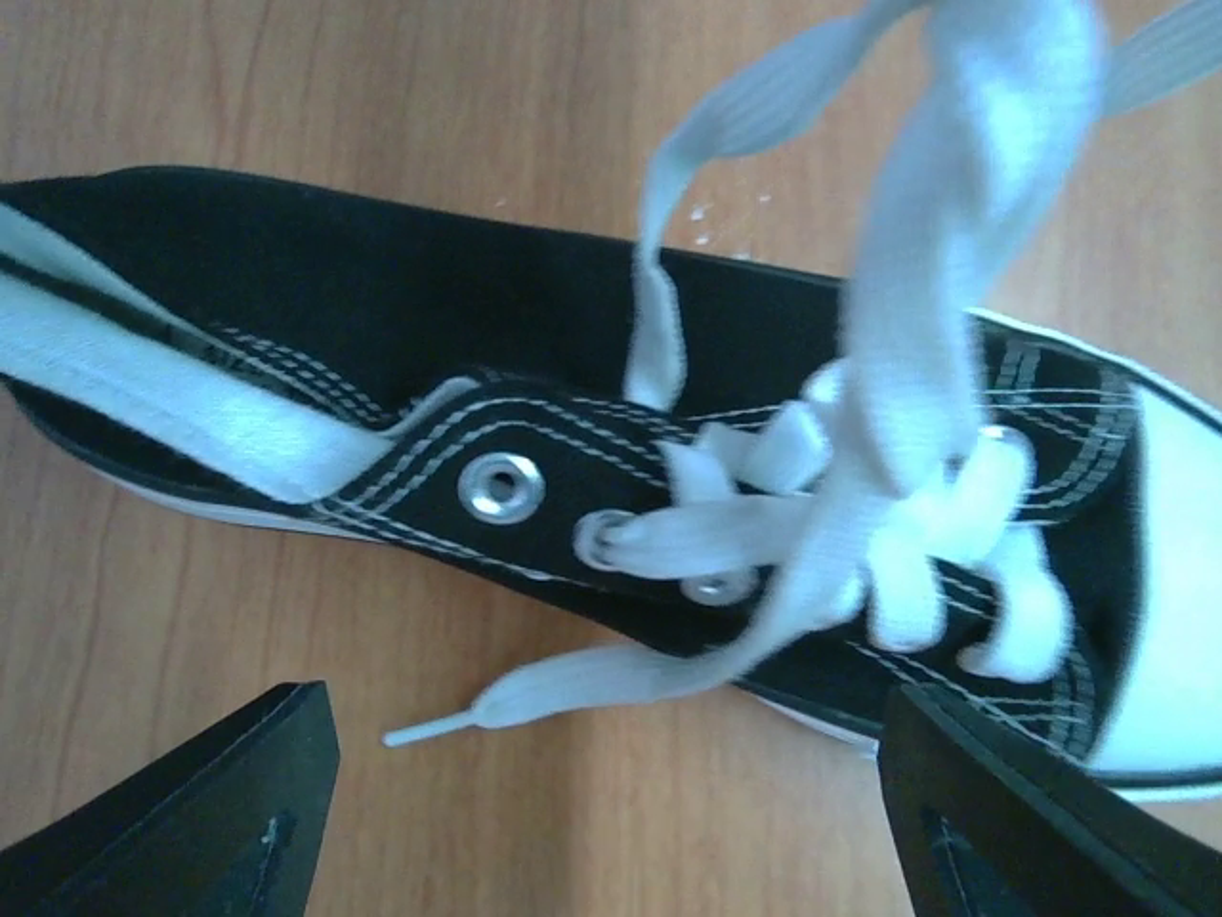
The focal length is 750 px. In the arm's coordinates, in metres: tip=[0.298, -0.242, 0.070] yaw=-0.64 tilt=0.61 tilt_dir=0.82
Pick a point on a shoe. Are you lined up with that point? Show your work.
Shoe: pixel (974, 507)
Spot straight below the gripper: (590, 683)
Offset right in the picture ≈ 0.057 m
Offset up in the picture ≈ 0.030 m
Picture right, in the arm's axes = (cos(yaw), sin(yaw)) = (cos(-0.64), sin(-0.64)) = (0.802, -0.597)
Picture up, in the arm's axes = (-sin(yaw), cos(yaw)) = (0.597, 0.802)
Move = offset right × picture right + offset up × picture up = 0.057 × (0.802, -0.597) + 0.030 × (0.597, 0.802) = (0.064, -0.010) m
New position = tip + move = (0.298, -0.242) + (0.064, -0.010) = (0.362, -0.252) m
Distance to move = √(0.064² + (-0.010)²) = 0.065 m
Lined up (within 0.02 m)? 0.065 ≥ 0.02, so no
